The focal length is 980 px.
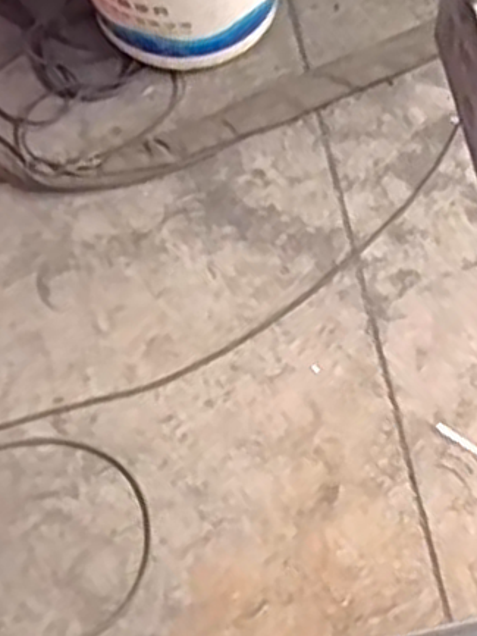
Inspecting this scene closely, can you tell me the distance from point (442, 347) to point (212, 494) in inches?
13.53

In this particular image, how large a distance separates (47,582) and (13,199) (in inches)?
19.83

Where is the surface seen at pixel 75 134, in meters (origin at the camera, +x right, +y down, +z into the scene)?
(-0.223, -0.253, 1.374)

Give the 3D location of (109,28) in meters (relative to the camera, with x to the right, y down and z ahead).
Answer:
(-0.177, -0.398, 1.369)

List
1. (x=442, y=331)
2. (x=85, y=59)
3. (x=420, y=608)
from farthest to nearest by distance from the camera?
(x=85, y=59) > (x=442, y=331) > (x=420, y=608)

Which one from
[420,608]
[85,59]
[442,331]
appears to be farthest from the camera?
[85,59]

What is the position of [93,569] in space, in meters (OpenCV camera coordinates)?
(-0.171, 0.298, 1.185)

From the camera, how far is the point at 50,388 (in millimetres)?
1268

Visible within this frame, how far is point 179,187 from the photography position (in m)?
1.336

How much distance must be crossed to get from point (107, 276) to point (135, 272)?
37 mm

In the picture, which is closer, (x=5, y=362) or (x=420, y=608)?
(x=420, y=608)

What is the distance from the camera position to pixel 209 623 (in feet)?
3.786

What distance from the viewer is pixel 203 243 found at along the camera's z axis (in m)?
1.311

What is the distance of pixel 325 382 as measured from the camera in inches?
48.68

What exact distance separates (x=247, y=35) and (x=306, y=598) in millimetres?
752

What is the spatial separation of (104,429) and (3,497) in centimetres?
14.4

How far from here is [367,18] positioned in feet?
4.580

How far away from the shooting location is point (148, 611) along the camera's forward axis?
116.2 centimetres

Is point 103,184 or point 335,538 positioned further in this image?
point 103,184

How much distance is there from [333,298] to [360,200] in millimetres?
145

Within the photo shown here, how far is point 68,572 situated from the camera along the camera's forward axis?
1.188 metres

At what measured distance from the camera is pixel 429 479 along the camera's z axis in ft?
3.872
